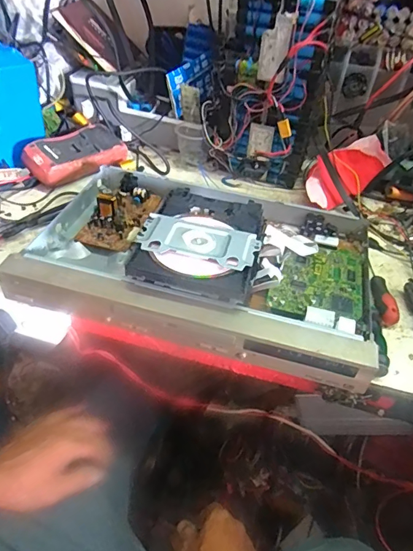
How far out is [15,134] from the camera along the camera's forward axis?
27.10 inches

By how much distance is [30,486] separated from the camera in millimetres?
479

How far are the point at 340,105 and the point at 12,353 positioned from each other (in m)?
0.773

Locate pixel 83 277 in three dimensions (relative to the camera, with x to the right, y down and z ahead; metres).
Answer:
(-0.138, 0.003, 0.468)

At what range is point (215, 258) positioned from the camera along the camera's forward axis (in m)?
0.460

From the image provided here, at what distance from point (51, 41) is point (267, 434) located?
81.7cm

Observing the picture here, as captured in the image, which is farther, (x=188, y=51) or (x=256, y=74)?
(x=188, y=51)

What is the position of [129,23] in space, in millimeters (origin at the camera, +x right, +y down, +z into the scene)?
(-153, -496, 841)

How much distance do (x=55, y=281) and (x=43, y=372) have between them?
45.2 centimetres

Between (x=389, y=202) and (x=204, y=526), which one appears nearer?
(x=204, y=526)

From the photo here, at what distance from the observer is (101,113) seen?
77.6 centimetres

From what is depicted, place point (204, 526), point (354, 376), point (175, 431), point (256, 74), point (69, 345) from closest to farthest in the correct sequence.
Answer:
1. point (354, 376)
2. point (204, 526)
3. point (256, 74)
4. point (69, 345)
5. point (175, 431)

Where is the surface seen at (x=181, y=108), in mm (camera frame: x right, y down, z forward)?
(-43, -287, 732)

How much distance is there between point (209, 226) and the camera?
504 mm

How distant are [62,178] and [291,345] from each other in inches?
18.19

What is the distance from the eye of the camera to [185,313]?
44.3cm

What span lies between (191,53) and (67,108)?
27.4 cm

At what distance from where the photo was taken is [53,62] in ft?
2.564

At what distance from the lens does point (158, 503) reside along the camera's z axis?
0.937m

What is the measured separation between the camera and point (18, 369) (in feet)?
2.695

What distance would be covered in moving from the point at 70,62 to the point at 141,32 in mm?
164

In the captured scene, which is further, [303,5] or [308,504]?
[308,504]

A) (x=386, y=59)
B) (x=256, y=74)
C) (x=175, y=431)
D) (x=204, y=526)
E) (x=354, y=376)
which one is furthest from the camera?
(x=175, y=431)
